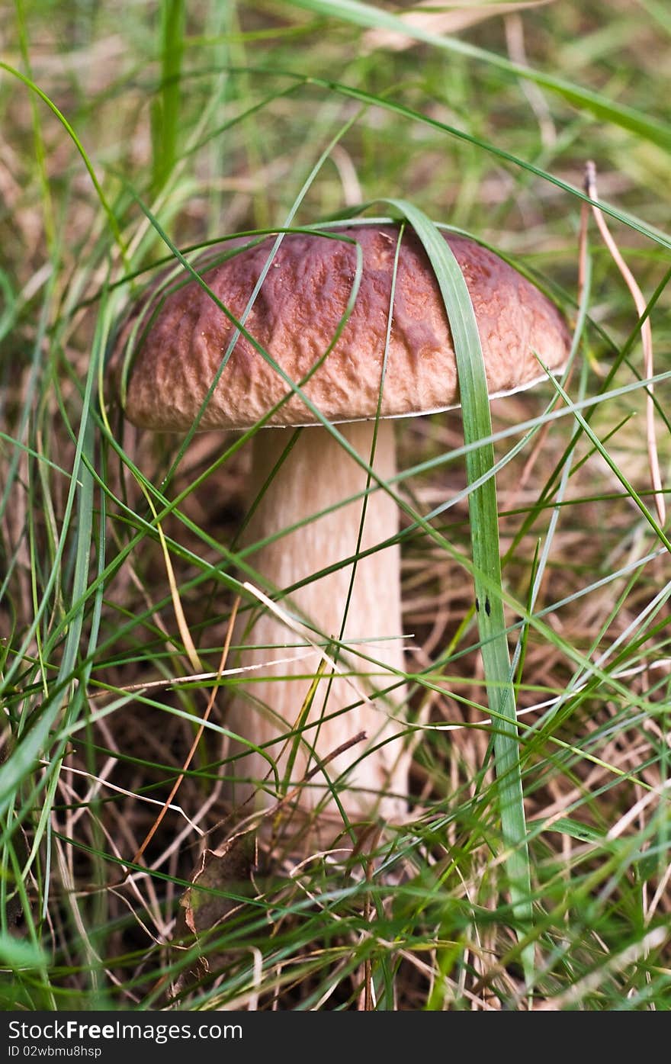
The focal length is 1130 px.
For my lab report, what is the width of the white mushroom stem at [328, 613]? 4 centimetres
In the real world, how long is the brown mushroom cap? 8 centimetres
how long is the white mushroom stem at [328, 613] 9 centimetres
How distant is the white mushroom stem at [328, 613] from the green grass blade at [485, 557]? 5 centimetres
